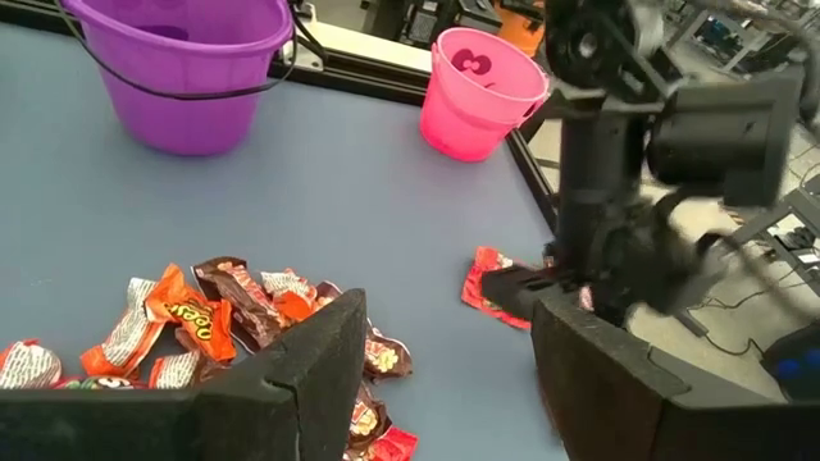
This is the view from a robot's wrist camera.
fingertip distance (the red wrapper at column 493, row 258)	0.334 metres
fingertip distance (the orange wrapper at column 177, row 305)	0.229 metres
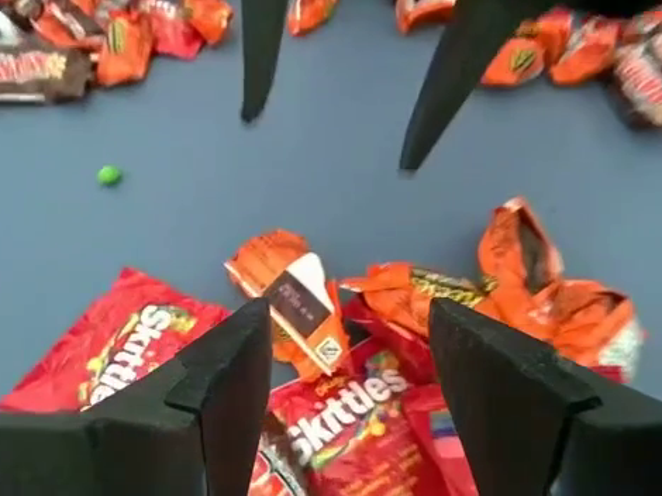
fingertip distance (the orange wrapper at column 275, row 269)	0.092 metres
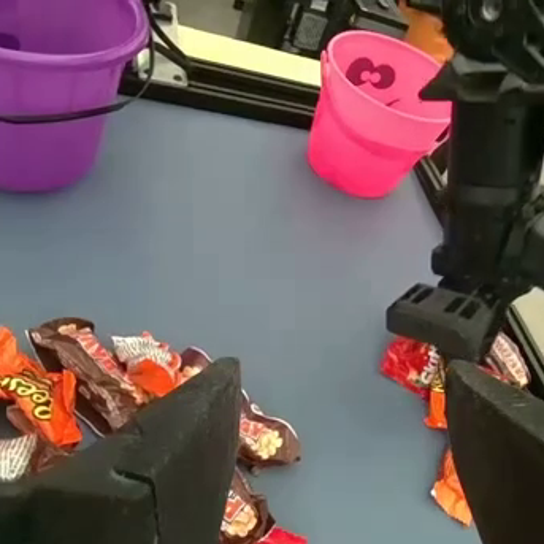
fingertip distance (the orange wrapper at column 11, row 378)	0.228 metres
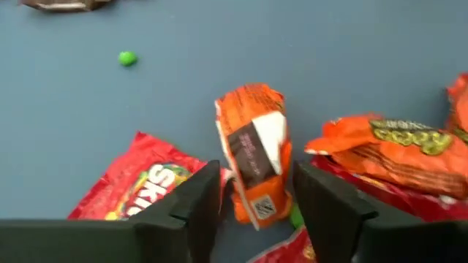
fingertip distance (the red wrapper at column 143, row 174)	0.064 metres
